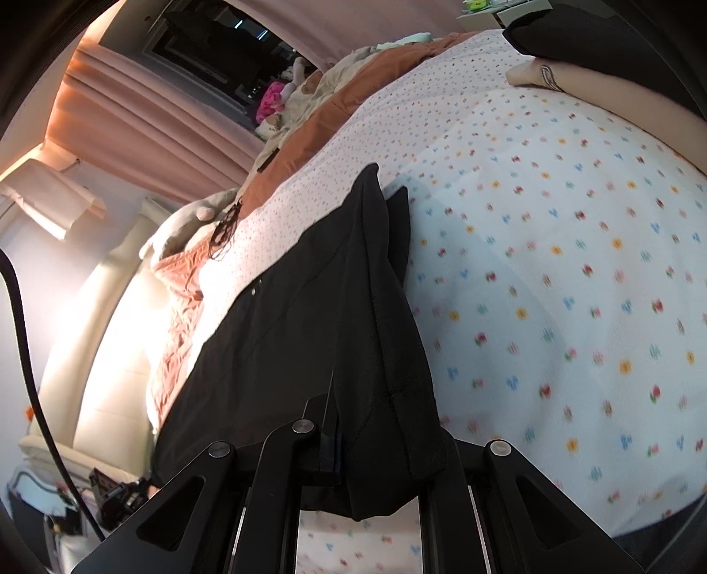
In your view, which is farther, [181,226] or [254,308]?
[181,226]

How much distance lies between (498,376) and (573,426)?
5.5cm

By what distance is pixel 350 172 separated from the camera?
0.462 meters

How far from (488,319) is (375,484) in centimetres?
12.6

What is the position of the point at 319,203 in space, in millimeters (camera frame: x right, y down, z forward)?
(-72, -195, 504)

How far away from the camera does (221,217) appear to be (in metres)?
1.178

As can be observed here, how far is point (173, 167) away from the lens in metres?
1.353

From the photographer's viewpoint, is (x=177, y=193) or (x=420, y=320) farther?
(x=177, y=193)

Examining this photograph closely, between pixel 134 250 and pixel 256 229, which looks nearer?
pixel 256 229

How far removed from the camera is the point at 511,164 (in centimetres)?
19.0

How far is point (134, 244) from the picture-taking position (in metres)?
1.300

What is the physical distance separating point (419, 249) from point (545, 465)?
193mm

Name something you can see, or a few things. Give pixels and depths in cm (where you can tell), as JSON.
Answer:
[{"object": "black garment", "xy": [309, 331]}, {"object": "sheet", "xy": [553, 265], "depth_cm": 13.7}, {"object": "pale headboard", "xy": [111, 331]}]

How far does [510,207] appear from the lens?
7.00 inches

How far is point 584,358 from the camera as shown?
0.336 ft

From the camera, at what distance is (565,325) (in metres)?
0.118

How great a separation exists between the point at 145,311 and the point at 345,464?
156.0cm

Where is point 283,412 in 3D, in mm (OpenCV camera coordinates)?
(-70, 105, 241)
